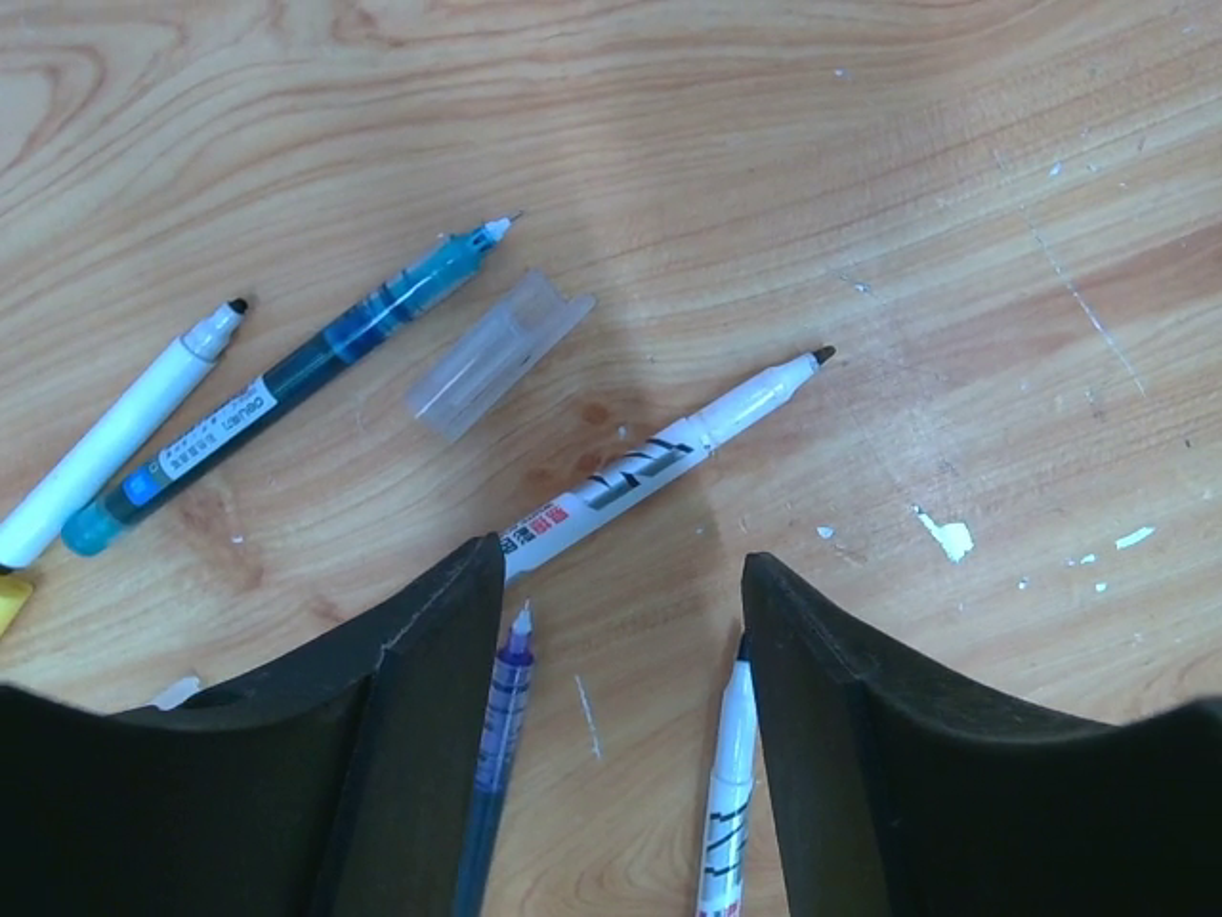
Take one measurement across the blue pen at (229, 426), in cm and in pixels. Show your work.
Actual size ≈ 12.2 cm
Edges: (67, 546), (515, 216)
Size in pixels = sqrt((515 - 67)^2 + (546 - 216)^2) = 556 px
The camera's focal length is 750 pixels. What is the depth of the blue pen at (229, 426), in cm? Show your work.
Depth = focal length * actual size / size in pixels = 750 * 12.2 / 556 = 16.5 cm
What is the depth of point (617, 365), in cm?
16.2
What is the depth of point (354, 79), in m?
0.152
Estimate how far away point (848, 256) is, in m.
0.157
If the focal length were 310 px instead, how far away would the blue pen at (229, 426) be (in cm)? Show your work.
Depth = focal length * actual size / size in pixels = 310 * 12.2 / 556 = 6.8 cm
